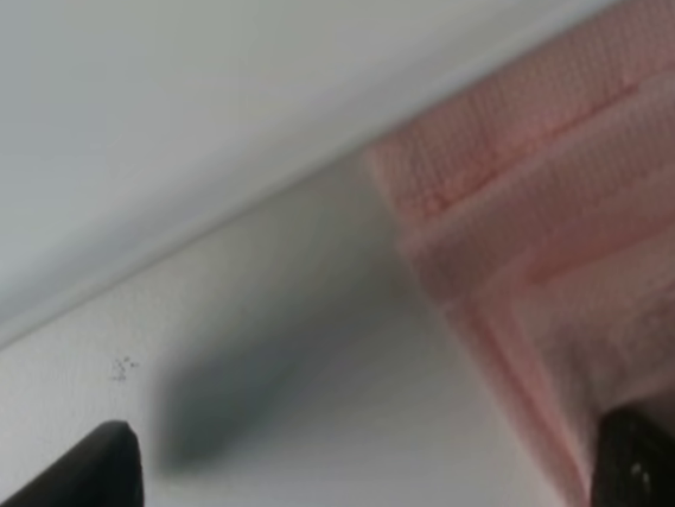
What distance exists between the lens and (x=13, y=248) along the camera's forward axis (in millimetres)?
126

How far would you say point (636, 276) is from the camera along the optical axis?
0.112 meters

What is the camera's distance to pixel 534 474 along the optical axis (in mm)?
127

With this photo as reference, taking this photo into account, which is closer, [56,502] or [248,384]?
[56,502]

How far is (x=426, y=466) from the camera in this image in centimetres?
13.0

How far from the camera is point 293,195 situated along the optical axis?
11.9 centimetres

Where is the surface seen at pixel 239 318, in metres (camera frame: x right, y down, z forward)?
(-0.017, 0.011, 0.125)

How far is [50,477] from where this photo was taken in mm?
87

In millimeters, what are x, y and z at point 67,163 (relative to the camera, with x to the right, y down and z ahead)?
(-46, -15, 122)

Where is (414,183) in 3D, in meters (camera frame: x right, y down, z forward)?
(0.012, -0.011, 0.116)

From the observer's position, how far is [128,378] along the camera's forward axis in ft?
0.424

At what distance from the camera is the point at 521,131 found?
0.113 m

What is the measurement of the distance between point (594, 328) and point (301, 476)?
0.058 m

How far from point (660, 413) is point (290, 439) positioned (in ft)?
0.202

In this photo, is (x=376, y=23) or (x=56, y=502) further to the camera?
(x=376, y=23)

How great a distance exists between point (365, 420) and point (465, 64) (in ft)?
0.206

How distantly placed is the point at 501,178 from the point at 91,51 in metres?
0.069

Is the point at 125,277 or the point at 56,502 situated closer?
the point at 56,502

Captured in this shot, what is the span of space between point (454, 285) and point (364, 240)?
17 mm

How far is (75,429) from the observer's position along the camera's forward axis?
131mm

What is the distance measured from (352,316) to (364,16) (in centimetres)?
4.9
